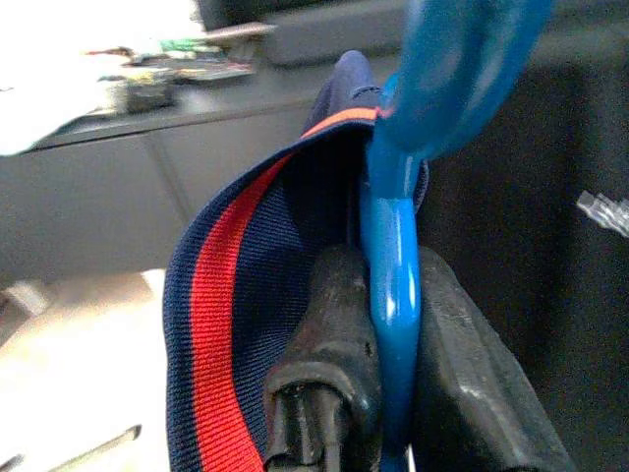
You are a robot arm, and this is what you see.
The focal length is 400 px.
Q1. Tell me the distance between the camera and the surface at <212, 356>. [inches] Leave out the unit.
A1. 3.5

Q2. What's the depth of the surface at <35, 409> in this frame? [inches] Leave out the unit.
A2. 37.1

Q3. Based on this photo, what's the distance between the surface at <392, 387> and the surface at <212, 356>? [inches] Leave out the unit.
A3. 1.7

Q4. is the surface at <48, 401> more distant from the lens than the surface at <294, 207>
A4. Yep.

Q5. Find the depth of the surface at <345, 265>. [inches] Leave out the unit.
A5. 2.9

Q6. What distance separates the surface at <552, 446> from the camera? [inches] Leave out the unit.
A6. 2.0

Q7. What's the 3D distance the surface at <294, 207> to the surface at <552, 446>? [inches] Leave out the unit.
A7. 2.9

